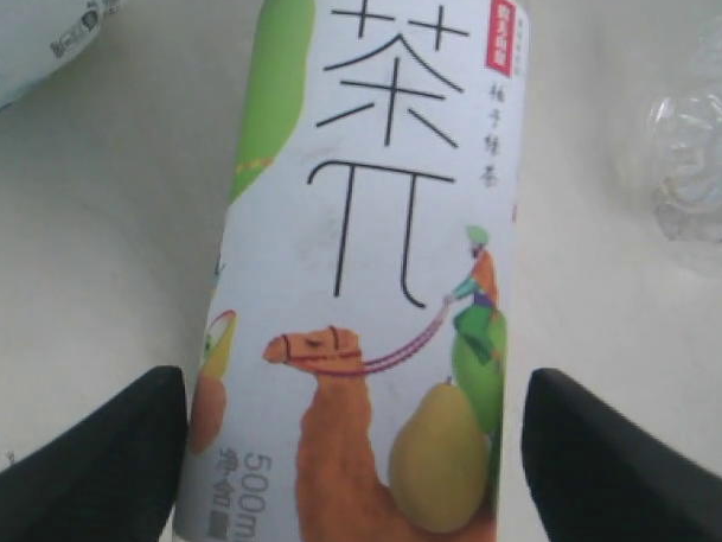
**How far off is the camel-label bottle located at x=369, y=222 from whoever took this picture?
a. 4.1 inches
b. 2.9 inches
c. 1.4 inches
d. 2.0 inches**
a. 4.1 inches

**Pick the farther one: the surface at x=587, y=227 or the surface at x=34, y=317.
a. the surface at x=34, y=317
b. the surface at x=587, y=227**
b. the surface at x=587, y=227

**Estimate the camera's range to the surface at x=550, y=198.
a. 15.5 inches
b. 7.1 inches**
b. 7.1 inches

